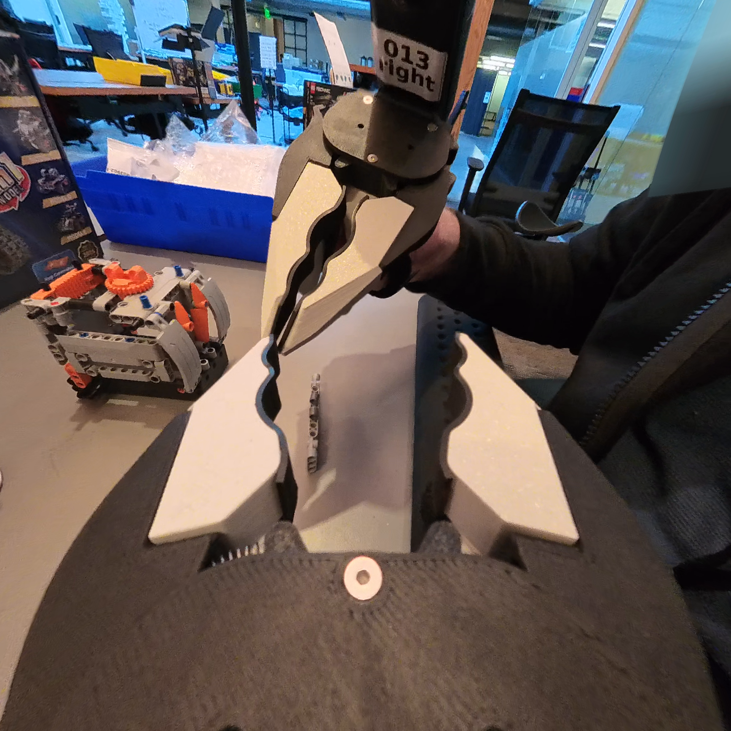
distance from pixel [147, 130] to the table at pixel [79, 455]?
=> 327.3 cm.
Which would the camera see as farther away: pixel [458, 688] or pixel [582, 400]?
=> Pixel [582, 400].
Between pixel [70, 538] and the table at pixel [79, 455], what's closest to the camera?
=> Pixel [70, 538].
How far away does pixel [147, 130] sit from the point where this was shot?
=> 241.6 cm.
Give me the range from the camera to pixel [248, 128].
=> 53.8 cm.
